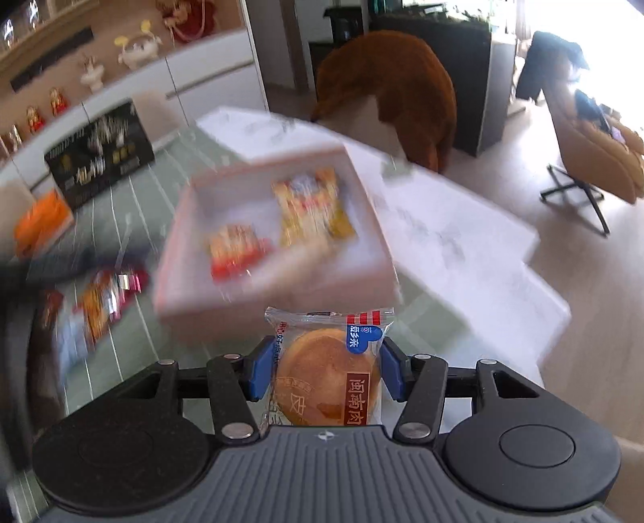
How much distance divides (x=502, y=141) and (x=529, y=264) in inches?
49.31

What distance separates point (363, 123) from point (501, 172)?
124.1cm

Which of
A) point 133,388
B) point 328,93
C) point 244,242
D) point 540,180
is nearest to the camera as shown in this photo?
point 133,388

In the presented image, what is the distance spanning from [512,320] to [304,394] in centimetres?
21.8

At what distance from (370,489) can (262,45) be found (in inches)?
147.00

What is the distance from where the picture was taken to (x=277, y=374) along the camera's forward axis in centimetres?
12.4

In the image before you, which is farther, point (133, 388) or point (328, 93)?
point (328, 93)

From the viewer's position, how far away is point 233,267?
0.981 ft

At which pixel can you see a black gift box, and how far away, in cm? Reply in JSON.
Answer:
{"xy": [100, 157], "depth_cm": 46.1}

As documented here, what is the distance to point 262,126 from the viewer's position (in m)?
0.543

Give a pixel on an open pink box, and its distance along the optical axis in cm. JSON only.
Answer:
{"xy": [362, 277], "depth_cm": 21.6}

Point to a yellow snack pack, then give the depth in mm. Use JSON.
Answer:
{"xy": [312, 209], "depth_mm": 323}

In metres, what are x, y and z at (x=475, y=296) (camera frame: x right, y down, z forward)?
(0.142, 0.023, 0.261)

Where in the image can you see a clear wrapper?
[328,374]

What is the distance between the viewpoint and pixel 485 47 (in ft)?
3.803

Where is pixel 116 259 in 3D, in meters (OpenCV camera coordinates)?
(-0.301, -0.019, 0.354)

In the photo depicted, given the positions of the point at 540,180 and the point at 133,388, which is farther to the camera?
the point at 540,180

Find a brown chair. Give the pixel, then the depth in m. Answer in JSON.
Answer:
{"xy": [390, 92], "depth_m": 0.763}

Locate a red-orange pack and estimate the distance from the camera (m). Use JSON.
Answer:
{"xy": [235, 251], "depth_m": 0.309}

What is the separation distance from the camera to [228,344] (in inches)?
10.16

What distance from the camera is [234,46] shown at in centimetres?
106.2

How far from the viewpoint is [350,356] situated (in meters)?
0.125

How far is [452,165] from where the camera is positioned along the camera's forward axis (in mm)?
1716
